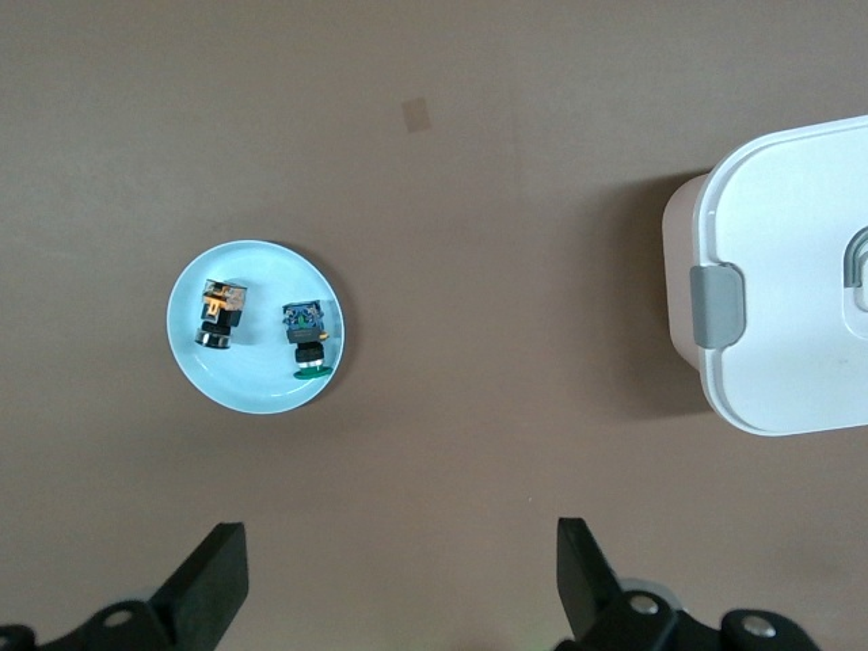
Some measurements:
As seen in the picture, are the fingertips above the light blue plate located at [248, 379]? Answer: No.
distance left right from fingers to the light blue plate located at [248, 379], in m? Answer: Left by 0.195 meters.
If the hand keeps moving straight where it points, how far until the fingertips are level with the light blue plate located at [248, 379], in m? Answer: 0.402 meters.
